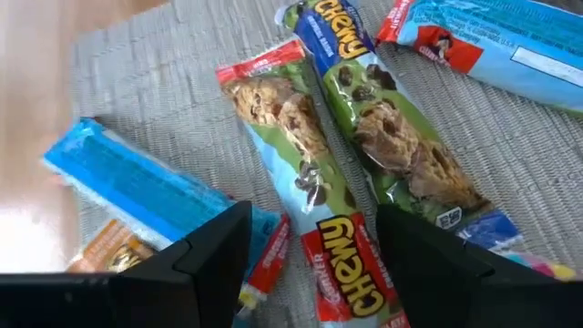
Operator: please estimate depth for pixel (534,112)
Report lengths in cm. Just the number.
Robot: 12.5
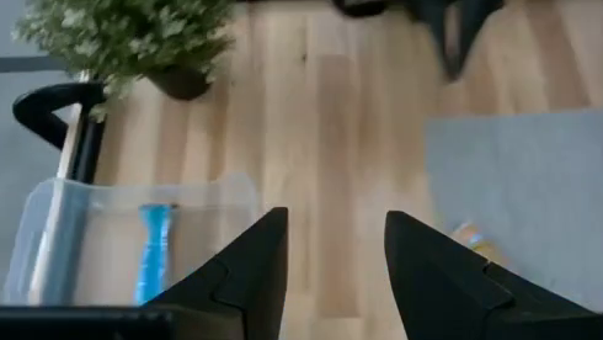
Operator: please estimate depth for pixel (311,125)
Report lengths in cm. Just the number.
Robot: 44.5
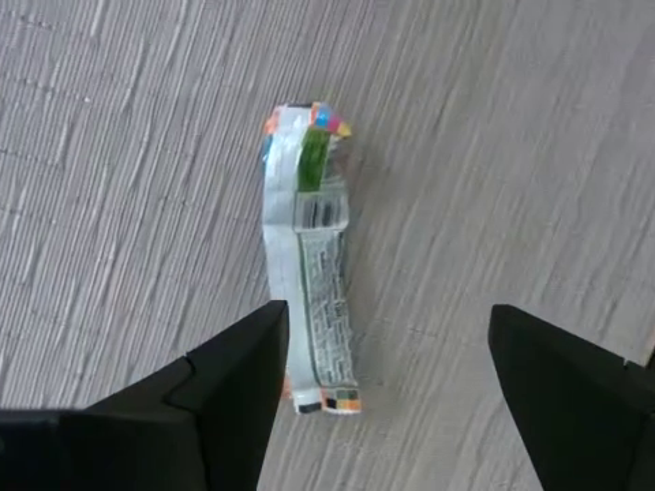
Operator: please estimate depth for pixel (292,280)
Report lengths in cm. Just the number.
Robot: 19.9
